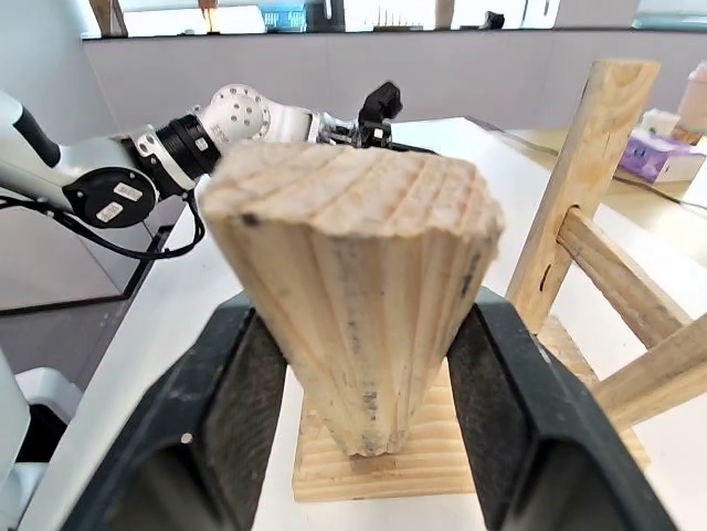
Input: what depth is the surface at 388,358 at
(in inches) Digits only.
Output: 3.0
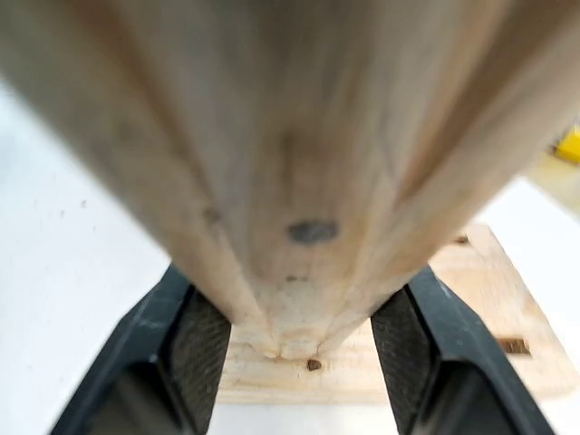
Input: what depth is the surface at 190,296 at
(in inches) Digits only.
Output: 2.4
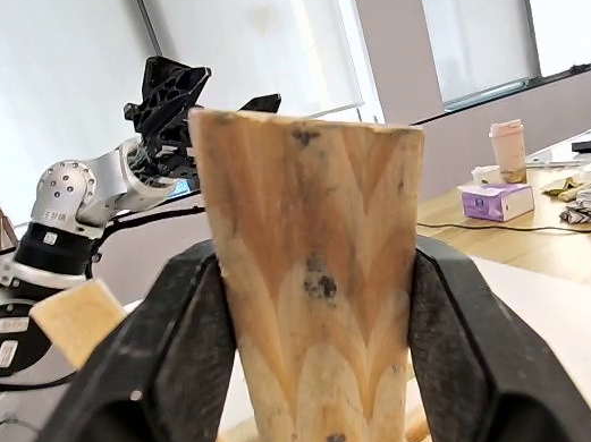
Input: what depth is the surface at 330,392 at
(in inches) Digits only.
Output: 3.1
